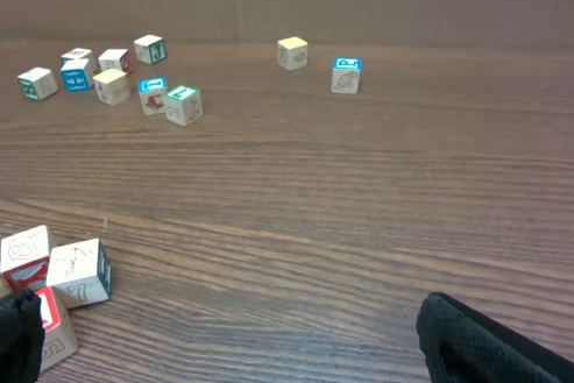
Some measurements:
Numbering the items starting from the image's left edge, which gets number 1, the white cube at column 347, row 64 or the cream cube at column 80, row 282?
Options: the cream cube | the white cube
the cream cube
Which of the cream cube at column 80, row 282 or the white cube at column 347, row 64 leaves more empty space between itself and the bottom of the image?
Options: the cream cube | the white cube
the white cube
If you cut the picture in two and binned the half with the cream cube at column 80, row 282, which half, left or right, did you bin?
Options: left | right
left
